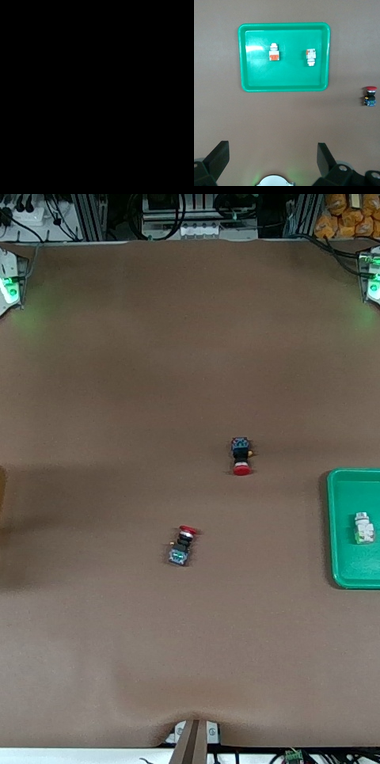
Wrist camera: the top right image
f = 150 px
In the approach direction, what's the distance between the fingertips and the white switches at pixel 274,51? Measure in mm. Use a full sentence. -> The fingertips would draw level with the white switches at pixel 274,51 after a forward move of 403 millimeters.
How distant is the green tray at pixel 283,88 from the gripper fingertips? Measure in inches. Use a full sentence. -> The green tray at pixel 283,88 sits 17.5 inches from the gripper's fingertips.
